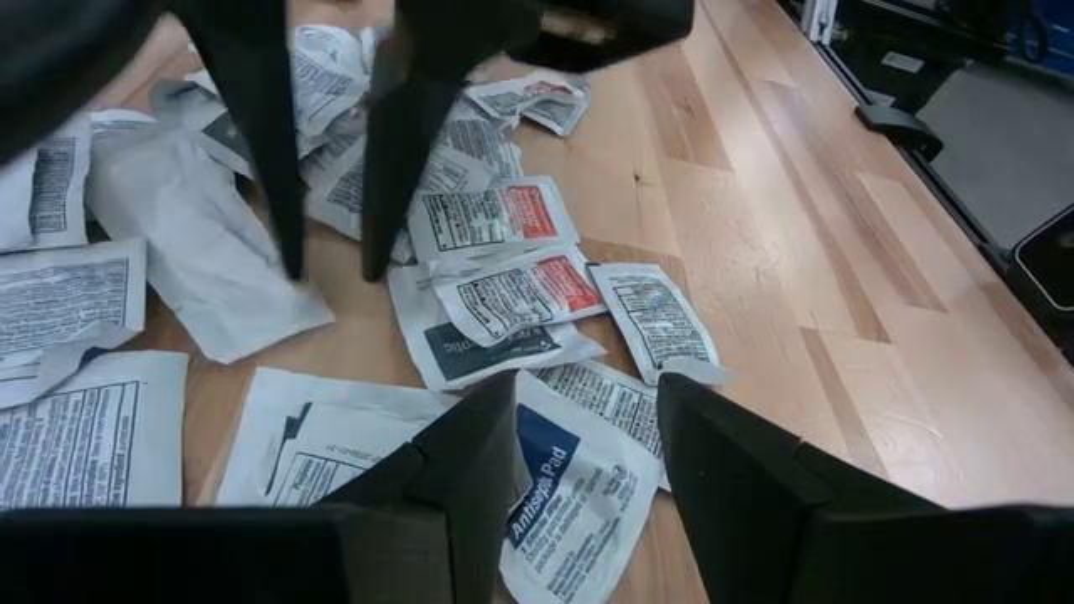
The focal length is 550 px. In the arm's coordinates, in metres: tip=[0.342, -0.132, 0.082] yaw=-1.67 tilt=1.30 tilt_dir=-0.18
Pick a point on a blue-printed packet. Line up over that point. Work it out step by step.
Blue-printed packet: pixel (563, 487)
Where the gripper would land: (545, 491)
Error right in the image ≈ 0.005 m
Error up in the image ≈ 0.002 m
Image right, in the arm's axes = (cos(yaw), sin(yaw)) = (cos(-1.67), sin(-1.67)) = (-0.099, -0.995)
Image up, in the arm's axes = (-sin(yaw), cos(yaw)) = (0.995, -0.099)
Move = error right × image right + error up × image up = 0.005 × (-0.099, -0.995) + 0.002 × (0.995, -0.099) = (0.001, -0.005) m
Target = tip + move = (0.342, -0.132) + (0.001, -0.005) = (0.343, -0.137) m
Length of the move = √(0.001² + (-0.005)²) = 0.005 m
Already lined up (within 0.02 m)? 0.005 < 0.02, so yes
